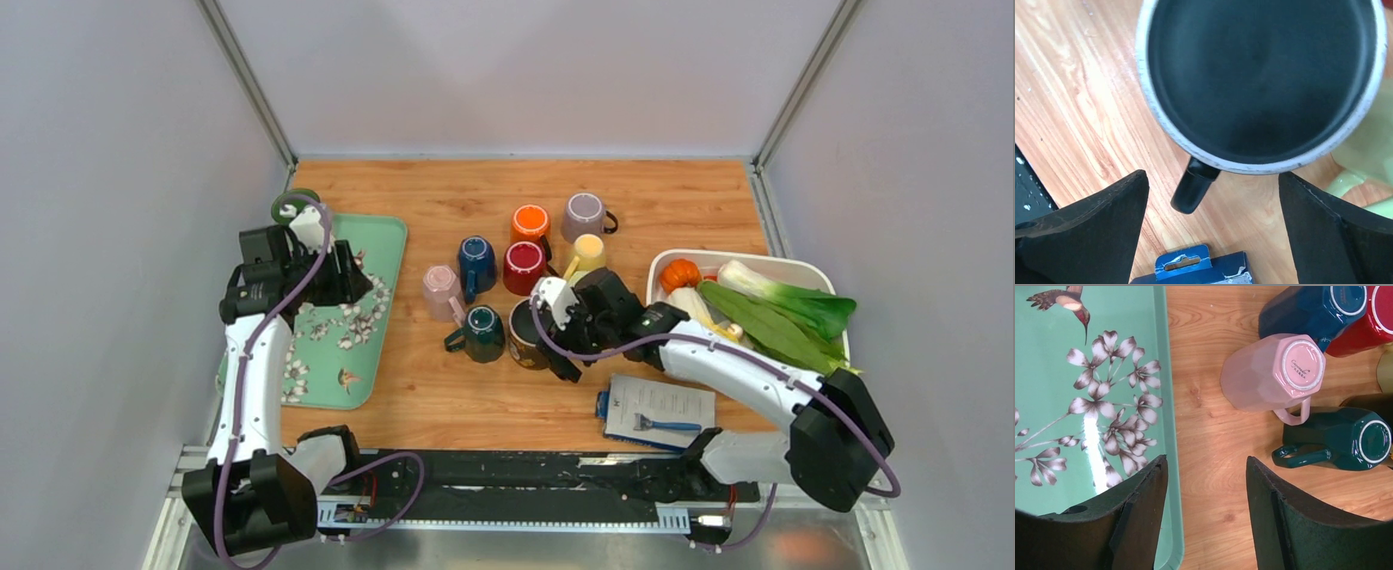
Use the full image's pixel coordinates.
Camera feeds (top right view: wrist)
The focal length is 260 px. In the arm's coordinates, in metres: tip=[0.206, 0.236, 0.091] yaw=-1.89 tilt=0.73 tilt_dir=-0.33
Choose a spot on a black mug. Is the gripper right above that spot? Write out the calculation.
Black mug: pixel (1262, 80)
Spot straight below the gripper: (1204, 177)
Error right in the picture ≈ 0.026 m
Error up in the picture ≈ 0.051 m
Picture right, in the arm's axes = (cos(yaw), sin(yaw)) = (cos(-1.89), sin(-1.89)) = (-0.314, -0.949)
Picture up, in the arm's axes = (-sin(yaw), cos(yaw)) = (0.949, -0.314)
Move = error right × picture right + error up × picture up = 0.026 × (-0.314, -0.949) + 0.051 × (0.949, -0.314) = (0.040, -0.041) m
Goal = tip + move = (0.206, 0.236) + (0.040, -0.041) = (0.246, 0.195) m
Distance to move = √(0.040² + (-0.041)²) = 0.057 m
Lined up (within 0.02 m)? 0.057 ≥ 0.02, so no
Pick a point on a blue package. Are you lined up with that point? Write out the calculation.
Blue package: pixel (1196, 276)
Spot straight below the gripper: (1204, 177)
Error right in the picture ≈ -0.012 m
Error up in the picture ≈ -0.103 m
Picture right, in the arm's axes = (cos(yaw), sin(yaw)) = (cos(-1.89), sin(-1.89)) = (-0.314, -0.949)
Picture up, in the arm's axes = (-sin(yaw), cos(yaw)) = (0.949, -0.314)
Move = error right × picture right + error up × picture up = -0.012 × (-0.314, -0.949) + (-0.103) × (0.949, -0.314) = (-0.094, 0.044) m
Goal = tip + move = (0.206, 0.236) + (-0.094, 0.044) = (0.112, 0.280) m
Distance to move = √((-0.094)² + 0.044²) = 0.104 m
Lined up (within 0.02 m)? 0.104 ≥ 0.02, so no
